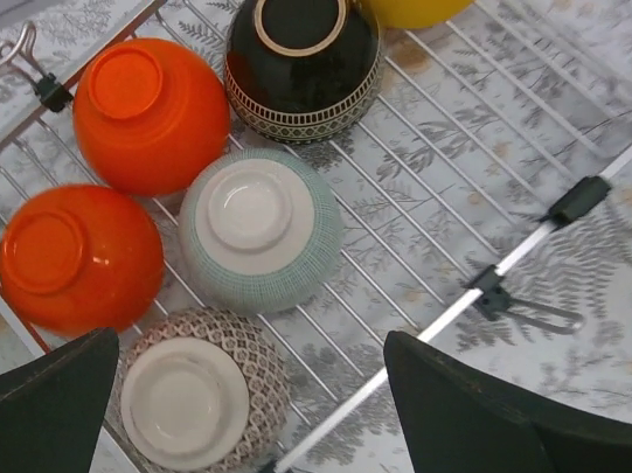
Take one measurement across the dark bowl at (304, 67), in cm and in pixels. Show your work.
Physical size ≈ 9.8 cm
Edges: (226, 71), (380, 71)
Size in the image = 380 - 226 = 154 px
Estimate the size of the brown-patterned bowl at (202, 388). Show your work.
Physical size ≈ 10.2 cm
Edges: (131, 442), (275, 348)
Size in the image = sqrt((275 - 131)^2 + (442 - 348)^2) = 172 px
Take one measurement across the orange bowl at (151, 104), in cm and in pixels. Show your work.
Physical size ≈ 10.3 cm
Edges: (92, 168), (205, 62)
Size in the image = sqrt((205 - 92)^2 + (168 - 62)^2) = 155 px
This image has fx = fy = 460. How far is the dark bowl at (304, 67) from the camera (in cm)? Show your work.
Distance = focal length * physical size / size in the image = 460 * 9.8 / 154 = 29.3 cm
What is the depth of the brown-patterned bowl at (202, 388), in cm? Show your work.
Distance = focal length * physical size / size in the image = 460 * 10.2 / 172 = 27.3 cm
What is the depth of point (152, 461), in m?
0.258
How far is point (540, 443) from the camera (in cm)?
6.9
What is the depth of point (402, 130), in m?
0.355
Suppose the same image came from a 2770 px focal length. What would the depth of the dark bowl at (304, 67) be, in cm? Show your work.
Distance = focal length * physical size / size in the image = 2770 * 9.8 / 154 = 176.3 cm
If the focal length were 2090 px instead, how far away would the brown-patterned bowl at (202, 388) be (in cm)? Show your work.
Distance = focal length * physical size / size in the image = 2090 * 10.2 / 172 = 123.9 cm
